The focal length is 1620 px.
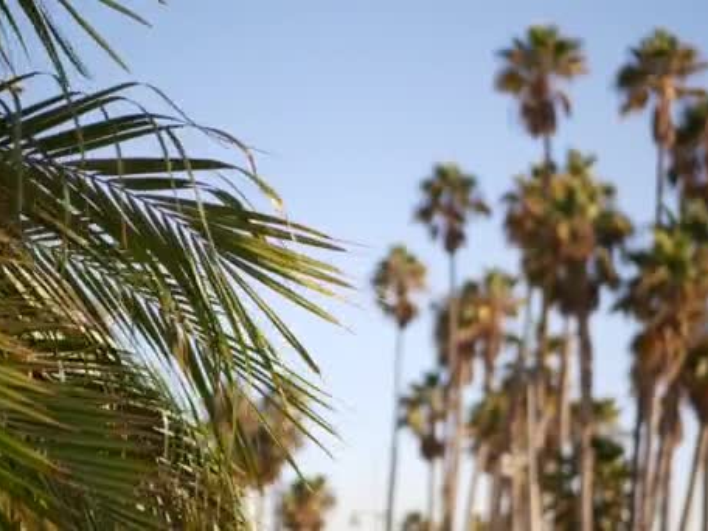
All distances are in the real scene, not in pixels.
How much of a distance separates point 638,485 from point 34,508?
152 feet

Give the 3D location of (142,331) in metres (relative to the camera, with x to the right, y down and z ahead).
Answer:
(-0.54, 0.17, 4.12)

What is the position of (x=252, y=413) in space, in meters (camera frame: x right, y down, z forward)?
(-0.25, 0.36, 3.95)

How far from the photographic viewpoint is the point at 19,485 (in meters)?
3.10

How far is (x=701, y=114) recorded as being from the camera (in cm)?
4910

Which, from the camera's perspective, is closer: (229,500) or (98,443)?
(98,443)

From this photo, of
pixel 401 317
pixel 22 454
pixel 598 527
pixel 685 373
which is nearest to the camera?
pixel 22 454

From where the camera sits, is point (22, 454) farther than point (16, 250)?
No

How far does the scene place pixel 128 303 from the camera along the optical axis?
13.4ft

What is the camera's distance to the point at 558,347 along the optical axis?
59392 millimetres

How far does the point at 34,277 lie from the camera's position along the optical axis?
3.86 meters

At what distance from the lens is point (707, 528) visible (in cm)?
4917

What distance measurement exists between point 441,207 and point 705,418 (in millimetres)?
18171

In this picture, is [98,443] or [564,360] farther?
[564,360]

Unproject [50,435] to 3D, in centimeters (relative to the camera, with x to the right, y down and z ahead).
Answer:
(-60, 34, 320)

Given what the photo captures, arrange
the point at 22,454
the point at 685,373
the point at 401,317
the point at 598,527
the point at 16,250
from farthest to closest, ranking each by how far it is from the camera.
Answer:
the point at 401,317 > the point at 598,527 > the point at 685,373 > the point at 16,250 > the point at 22,454

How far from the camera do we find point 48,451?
3212 millimetres

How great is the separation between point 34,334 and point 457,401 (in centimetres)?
6152

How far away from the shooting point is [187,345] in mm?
4063

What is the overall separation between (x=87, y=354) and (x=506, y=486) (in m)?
65.3

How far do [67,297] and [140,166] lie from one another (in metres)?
0.38

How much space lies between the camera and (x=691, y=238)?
4551cm

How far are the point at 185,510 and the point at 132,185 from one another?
81 centimetres
